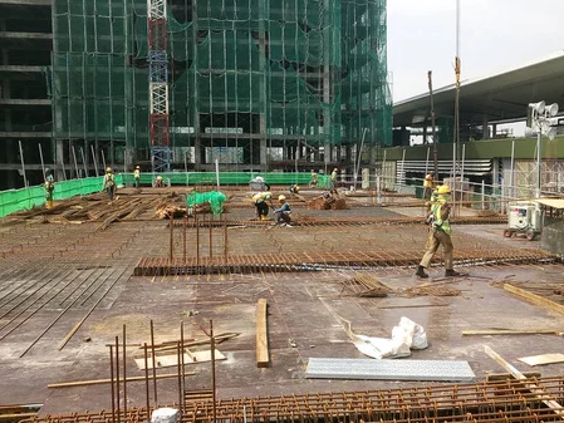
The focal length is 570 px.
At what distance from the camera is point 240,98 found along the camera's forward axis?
49.0 metres

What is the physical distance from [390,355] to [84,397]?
3.33 meters

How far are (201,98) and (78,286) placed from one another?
3996 cm

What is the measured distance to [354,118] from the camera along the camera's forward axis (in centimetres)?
5423

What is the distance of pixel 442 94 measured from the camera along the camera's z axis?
5377cm

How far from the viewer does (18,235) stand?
1795 cm

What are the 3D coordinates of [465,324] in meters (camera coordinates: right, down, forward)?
(2.63, 1.62, 7.96)

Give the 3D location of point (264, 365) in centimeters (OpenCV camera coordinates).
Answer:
(-20, 175, 643)

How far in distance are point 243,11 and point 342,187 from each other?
61.2 ft

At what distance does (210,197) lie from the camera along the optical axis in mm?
22701

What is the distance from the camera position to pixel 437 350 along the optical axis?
6.87 meters

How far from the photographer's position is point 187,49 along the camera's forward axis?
164 ft

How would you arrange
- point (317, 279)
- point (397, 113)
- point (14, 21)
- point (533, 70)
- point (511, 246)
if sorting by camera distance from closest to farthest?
point (317, 279), point (511, 246), point (533, 70), point (14, 21), point (397, 113)

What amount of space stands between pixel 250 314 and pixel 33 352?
300cm

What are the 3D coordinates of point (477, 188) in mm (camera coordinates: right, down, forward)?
(14922, -1723, 42226)

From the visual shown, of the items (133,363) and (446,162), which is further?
(446,162)

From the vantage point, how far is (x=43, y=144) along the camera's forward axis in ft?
186

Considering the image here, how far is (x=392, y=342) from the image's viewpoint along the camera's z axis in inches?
264

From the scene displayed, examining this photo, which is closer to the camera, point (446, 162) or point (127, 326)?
point (127, 326)

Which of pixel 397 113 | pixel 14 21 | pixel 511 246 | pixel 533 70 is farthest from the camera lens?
pixel 397 113

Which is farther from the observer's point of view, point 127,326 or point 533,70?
point 533,70

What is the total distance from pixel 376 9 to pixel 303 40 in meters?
8.81

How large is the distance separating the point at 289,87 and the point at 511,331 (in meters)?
44.7
